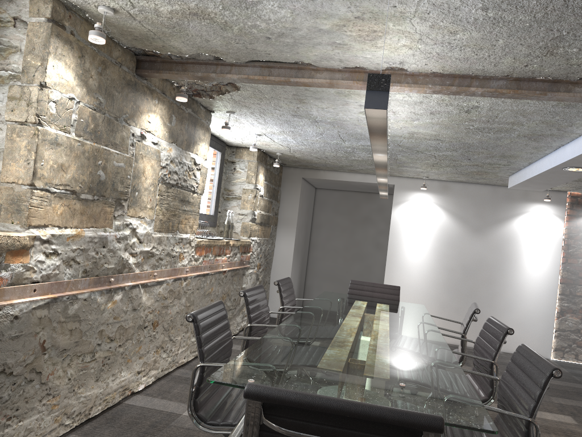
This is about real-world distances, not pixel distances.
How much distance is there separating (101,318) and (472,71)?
8.04ft

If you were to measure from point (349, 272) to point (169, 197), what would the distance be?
202 inches

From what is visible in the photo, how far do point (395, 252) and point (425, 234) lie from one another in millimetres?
469

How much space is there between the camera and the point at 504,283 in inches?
259

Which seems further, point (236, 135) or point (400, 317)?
point (236, 135)

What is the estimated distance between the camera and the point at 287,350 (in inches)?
85.3

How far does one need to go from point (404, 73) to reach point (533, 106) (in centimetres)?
94

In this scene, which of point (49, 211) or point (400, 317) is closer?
point (49, 211)

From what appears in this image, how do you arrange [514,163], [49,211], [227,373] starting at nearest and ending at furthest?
[227,373] → [49,211] → [514,163]

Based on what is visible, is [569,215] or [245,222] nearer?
[245,222]

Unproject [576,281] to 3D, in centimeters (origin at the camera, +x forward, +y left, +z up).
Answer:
(584, -331, -73)

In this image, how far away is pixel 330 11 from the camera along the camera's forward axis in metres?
2.10

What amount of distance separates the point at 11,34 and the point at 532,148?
12.6 feet

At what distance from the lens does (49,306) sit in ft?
8.00

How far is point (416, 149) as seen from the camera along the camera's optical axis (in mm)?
4870

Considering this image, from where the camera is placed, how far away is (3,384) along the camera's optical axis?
2.20 m

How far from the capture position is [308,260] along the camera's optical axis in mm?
8450

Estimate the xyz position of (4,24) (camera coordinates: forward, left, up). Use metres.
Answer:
(2.31, 1.31, 0.89)

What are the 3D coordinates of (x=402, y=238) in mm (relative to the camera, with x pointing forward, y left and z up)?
(6846, -1509, -274)

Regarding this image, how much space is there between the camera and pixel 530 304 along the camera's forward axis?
6497 millimetres

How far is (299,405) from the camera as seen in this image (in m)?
1.19

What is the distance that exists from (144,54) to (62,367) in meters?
1.84

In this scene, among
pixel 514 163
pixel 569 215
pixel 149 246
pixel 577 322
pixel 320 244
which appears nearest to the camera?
pixel 149 246
